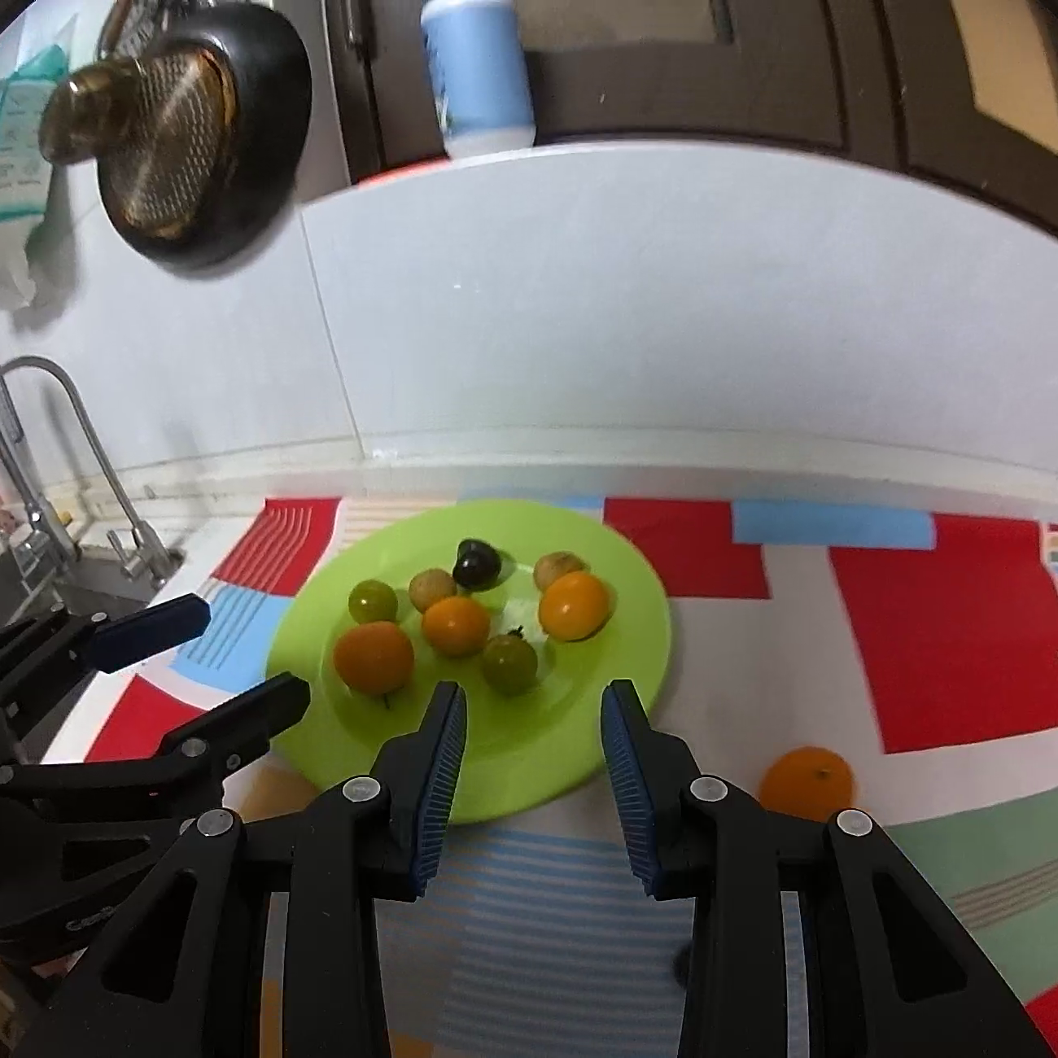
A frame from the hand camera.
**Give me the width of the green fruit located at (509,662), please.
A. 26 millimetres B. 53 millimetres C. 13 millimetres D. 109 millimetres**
A. 26 millimetres

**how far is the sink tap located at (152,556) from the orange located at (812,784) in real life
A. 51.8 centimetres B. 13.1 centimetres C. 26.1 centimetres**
A. 51.8 centimetres

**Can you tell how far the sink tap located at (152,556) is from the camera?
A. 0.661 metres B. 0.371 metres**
B. 0.371 metres

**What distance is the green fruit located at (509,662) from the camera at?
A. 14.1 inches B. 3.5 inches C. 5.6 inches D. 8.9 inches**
D. 8.9 inches

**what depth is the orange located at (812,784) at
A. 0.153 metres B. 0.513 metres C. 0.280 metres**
A. 0.153 metres

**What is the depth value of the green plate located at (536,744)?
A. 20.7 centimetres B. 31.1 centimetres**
A. 20.7 centimetres

